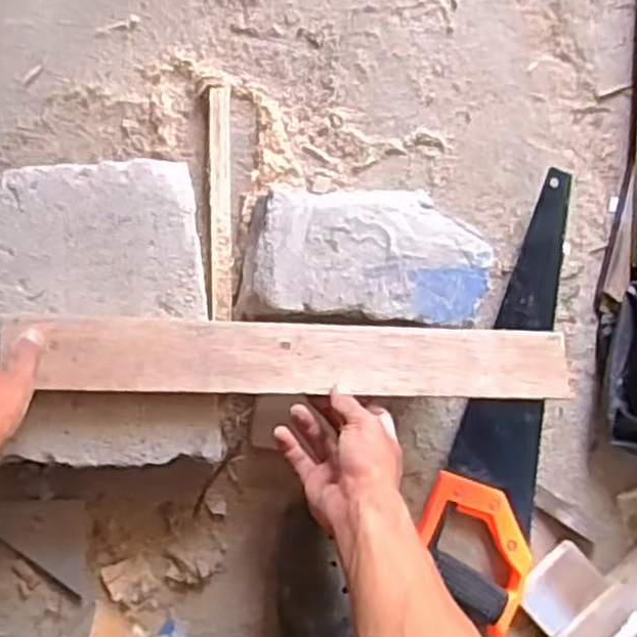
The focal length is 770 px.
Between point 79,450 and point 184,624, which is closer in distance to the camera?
point 79,450

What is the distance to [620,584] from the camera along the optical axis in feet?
2.448

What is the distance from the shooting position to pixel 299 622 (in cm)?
62.4

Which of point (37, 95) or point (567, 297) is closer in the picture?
point (37, 95)

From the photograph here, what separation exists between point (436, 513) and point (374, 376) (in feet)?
0.542

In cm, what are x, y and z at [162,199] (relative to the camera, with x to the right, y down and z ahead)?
(-12.8, -9.6, 62.5)

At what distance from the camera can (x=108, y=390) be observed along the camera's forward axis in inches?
23.66

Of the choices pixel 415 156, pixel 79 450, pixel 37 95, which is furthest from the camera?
pixel 415 156

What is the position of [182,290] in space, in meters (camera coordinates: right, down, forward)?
(-0.112, -0.022, 0.627)

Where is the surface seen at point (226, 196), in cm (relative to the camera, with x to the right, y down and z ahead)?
(-8.4, -10.9, 69.8)

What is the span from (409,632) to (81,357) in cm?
32.9

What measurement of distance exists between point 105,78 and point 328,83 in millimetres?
203

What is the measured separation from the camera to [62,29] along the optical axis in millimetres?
682

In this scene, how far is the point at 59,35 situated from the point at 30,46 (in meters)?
0.028

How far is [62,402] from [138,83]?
0.972 feet

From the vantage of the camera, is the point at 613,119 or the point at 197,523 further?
the point at 613,119

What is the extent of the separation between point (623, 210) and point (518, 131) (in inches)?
5.13

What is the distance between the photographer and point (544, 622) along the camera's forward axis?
29.38 inches

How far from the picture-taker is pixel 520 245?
76.1 centimetres

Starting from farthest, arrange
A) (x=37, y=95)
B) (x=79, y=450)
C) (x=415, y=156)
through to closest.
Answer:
(x=415, y=156) → (x=37, y=95) → (x=79, y=450)

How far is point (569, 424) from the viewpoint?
2.540ft

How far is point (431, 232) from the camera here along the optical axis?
672 mm

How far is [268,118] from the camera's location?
2.351ft
